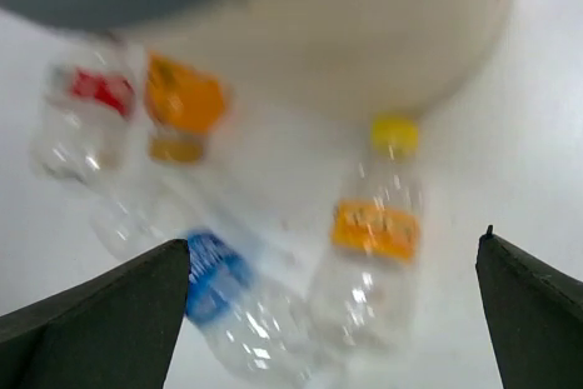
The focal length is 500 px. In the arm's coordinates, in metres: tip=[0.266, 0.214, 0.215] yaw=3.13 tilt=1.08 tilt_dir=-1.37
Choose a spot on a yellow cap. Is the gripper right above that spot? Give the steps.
Yellow cap: at (393, 130)
Going straight down, the gripper lands at: (458, 255)
Gap right in the image ~ -0.034 m
Gap up in the image ~ 0.083 m
Image right, in the arm's axes = (cos(yaw), sin(yaw)) = (cos(3.13), sin(3.13)) = (-1.000, 0.012)
Image up, in the arm's axes = (-sin(yaw), cos(yaw)) = (-0.012, -1.000)
Move = gap right * image right + gap up * image up = -0.034 * (-1.000, 0.012) + 0.083 * (-0.012, -1.000) = (0.033, -0.083) m
Goal = tip + move = (0.266, 0.214) + (0.033, -0.083) = (0.299, 0.131) m
Distance to move = sqrt(0.033**2 + (-0.083)**2) = 0.089 m
Lined up (within 0.02 m)? 0.089 >= 0.02, so no
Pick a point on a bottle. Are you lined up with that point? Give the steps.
Bottle: at (363, 285)
Going straight down, the gripper lands at: (458, 255)
Gap right in the image ~ -0.069 m
Gap up in the image ~ -0.021 m
Image right, in the arm's axes = (cos(yaw), sin(yaw)) = (cos(3.13), sin(3.13)) = (-1.000, 0.012)
Image up, in the arm's axes = (-sin(yaw), cos(yaw)) = (-0.012, -1.000)
Move = gap right * image right + gap up * image up = -0.069 * (-1.000, 0.012) + (-0.021) * (-0.012, -1.000) = (0.069, 0.020) m
Goal = tip + move = (0.266, 0.214) + (0.069, 0.020) = (0.335, 0.234) m
Distance to move = sqrt(0.069**2 + 0.020**2) = 0.072 m
Lined up (within 0.02 m)? 0.072 >= 0.02, so no
